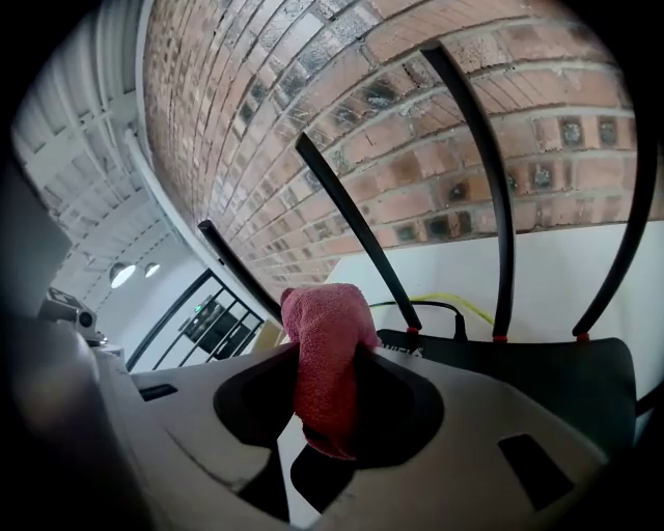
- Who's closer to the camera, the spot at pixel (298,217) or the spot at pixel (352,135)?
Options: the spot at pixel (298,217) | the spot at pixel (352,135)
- the spot at pixel (352,135)
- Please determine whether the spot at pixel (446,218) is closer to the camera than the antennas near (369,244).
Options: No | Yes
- No
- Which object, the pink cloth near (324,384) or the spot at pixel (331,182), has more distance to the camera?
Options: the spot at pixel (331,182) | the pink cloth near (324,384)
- the spot at pixel (331,182)
